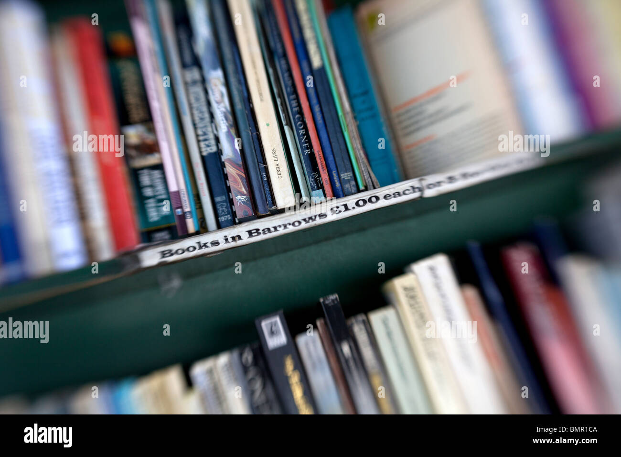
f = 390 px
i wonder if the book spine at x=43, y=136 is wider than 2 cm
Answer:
yes
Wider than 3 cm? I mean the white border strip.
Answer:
no
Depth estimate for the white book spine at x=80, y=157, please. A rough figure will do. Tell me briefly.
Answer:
Approximately 34 cm.
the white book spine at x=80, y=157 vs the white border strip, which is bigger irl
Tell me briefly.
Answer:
The white border strip is bigger in reality.
